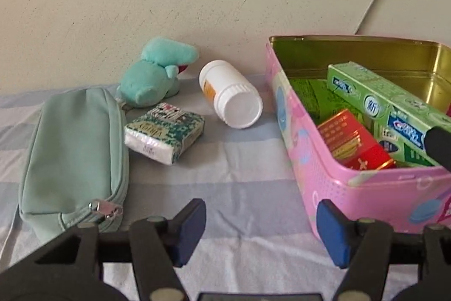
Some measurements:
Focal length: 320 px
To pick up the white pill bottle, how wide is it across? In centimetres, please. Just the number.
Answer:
4.8
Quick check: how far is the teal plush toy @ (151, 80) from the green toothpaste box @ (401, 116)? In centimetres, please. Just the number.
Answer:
28.2
